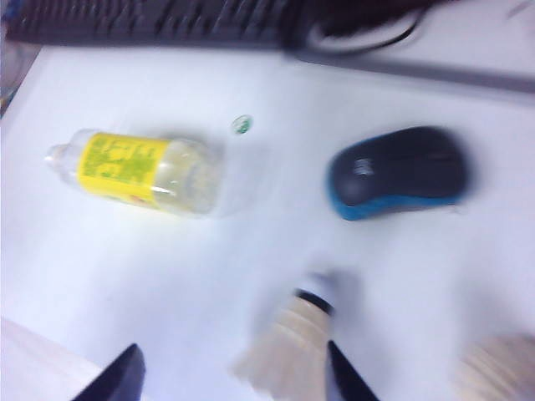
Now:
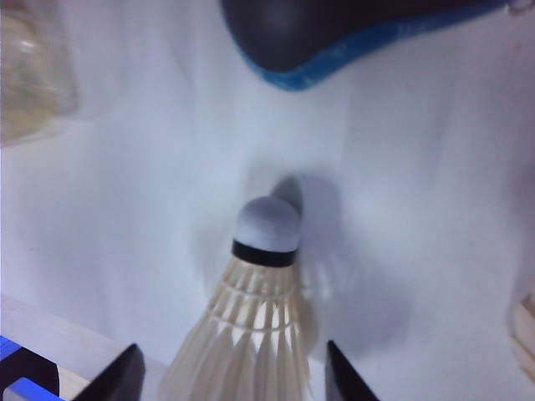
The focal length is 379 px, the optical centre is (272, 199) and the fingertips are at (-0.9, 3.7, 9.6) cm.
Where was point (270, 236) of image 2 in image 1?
[323, 289]
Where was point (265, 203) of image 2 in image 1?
[322, 273]
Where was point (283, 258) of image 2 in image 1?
[327, 307]
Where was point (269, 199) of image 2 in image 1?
[323, 274]
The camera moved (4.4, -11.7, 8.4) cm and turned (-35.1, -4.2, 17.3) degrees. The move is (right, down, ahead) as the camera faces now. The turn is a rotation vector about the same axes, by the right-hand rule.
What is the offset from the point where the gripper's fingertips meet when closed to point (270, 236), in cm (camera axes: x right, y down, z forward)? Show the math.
Match in image 1: (323, 289)
Lens distortion: small
With the camera's turn undone = (323, 289) rotated by (35.1, 4.2, -17.3) degrees = (345, 25)
Parallax in y = 25 − 236 = -211 px
Pixels from centre = 25 − 199 = -174 px
Depth = (focal length × move down − pixels from centre × move ahead) / parallax = (379 × (-11.7) − (-174) × 8.4) / (-211) = (-4434.3 − (-1461.6)) / (-211) = -2972.7 / (-211) = 14.1 cm
Right of the camera = (x − centre x) × depth / focal length = (270 − 272) × 14.1 / 379 = -0.1 cm
Down from the camera = (y − centre y) × depth / focal length = (236 − 199) × 14.1 / 379 = 1.4 cm
From the fingertips = (right, down, depth) − fingertips = (-0.1, 1.4, 14.1) − (-0.9, 3.7, 9.6) = (0.8, -2.3, 4.5) cm
Is that point where the fingertips would close? no
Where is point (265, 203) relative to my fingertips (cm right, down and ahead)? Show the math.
Match in image 1: (322, 273)
Lens distortion: small
With the camera's turn undone = (322, 273) rotated by (35.1, 4.2, -17.3) degrees = (340, 7)
Parallax in y = 7 − 203 = -196 px
Pixels from centre = 7 − 199 = -192 px
Depth = (focal length × move down − pixels from centre × move ahead) / parallax = (379 × (-11.7) − (-192) × 8.4) / (-196) = (-4434.3 − (-1612.8)) / (-196) = -2821.5 / (-196) = 14.4 cm
Right of the camera = (x − centre x) × depth / focal length = (265 − 272) × 14.4 / 379 = -0.3 cm
Down from the camera = (y − centre y) × depth / focal length = (203 − 199) × 14.4 / 379 = 0.2 cm
From the fingertips = (right, down, depth) − fingertips = (-0.3, 0.2, 14.4) − (-0.9, 3.7, 9.6) = (0.6, -3.5, 4.8) cm
Is that point where the fingertips would close? no
